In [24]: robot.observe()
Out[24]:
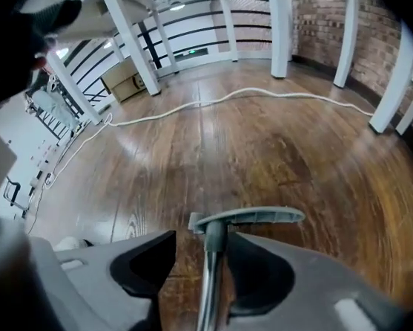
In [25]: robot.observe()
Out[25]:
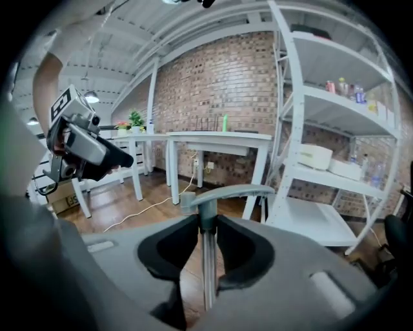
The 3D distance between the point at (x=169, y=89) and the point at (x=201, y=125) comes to 107 cm.
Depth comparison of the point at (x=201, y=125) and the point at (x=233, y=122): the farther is the point at (x=201, y=125).
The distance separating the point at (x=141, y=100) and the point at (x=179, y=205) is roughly 279 cm.
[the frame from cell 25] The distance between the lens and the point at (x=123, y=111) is 279 cm.
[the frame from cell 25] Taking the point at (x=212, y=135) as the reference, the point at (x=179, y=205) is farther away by 41 cm.
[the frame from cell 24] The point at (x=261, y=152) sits 19 cm from the camera.
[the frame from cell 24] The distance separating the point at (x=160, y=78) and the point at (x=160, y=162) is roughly 113 cm.
